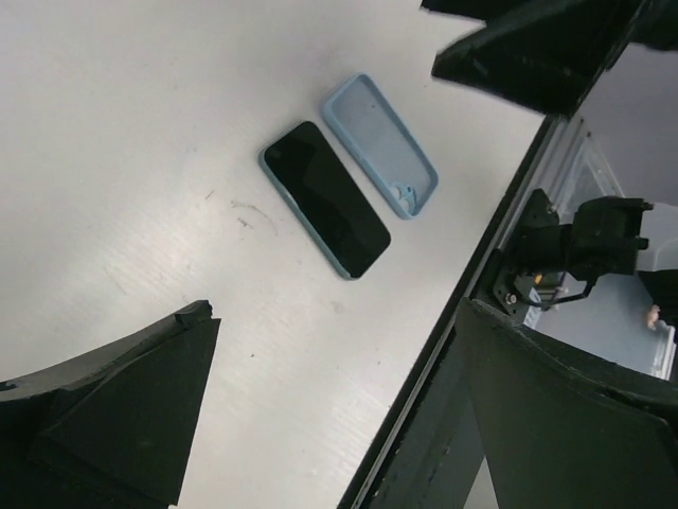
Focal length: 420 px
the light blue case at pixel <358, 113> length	15.7 cm.
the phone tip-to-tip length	14.8 cm.
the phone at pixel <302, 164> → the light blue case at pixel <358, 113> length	9.4 cm.
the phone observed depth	38.3 cm.
